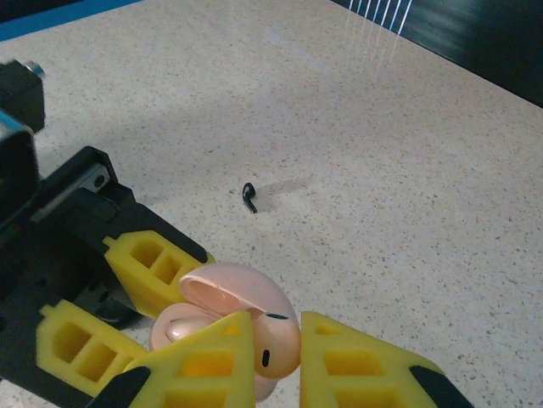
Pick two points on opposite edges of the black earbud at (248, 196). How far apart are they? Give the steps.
Actual size: about 2.9 cm
Edges: (247, 183), (250, 210)
Apparent size = sqrt((250 - 247)^2 + (210 - 183)^2) = 27 px
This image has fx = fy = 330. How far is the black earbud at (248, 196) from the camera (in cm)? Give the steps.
Depth = focal length * actual size / apparent size = 330 * 2.9 / 27 = 35.4 cm
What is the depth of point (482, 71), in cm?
49.6
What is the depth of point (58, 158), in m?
0.374
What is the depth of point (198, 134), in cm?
40.3
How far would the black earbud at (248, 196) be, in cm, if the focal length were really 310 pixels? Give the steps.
Depth = focal length * actual size / apparent size = 310 * 2.9 / 27 = 33.3 cm
